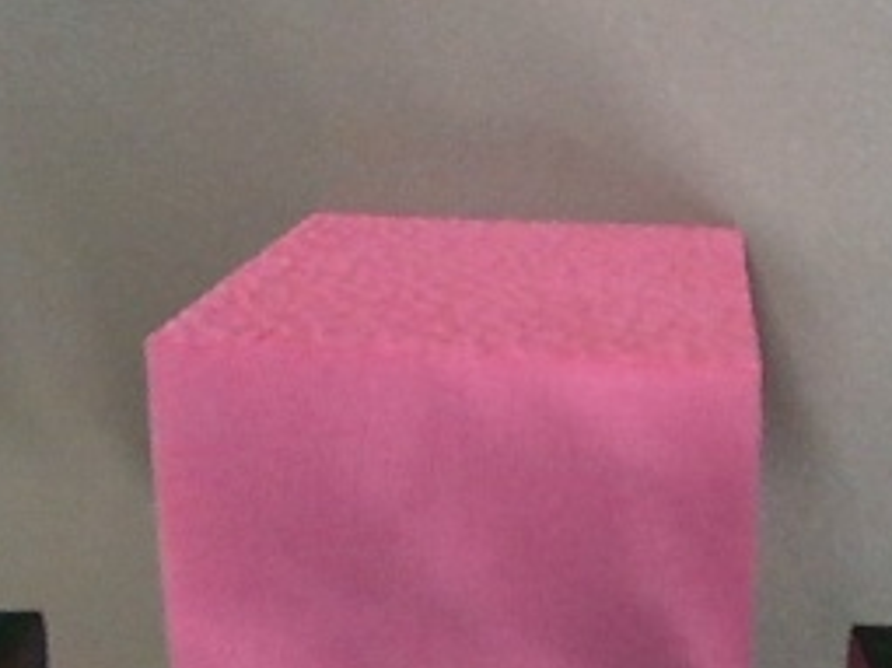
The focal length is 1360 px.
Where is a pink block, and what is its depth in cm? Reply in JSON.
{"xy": [459, 445], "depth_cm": 13.0}
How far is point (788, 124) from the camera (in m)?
0.179
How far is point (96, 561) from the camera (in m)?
0.205
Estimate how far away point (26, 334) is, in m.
0.199
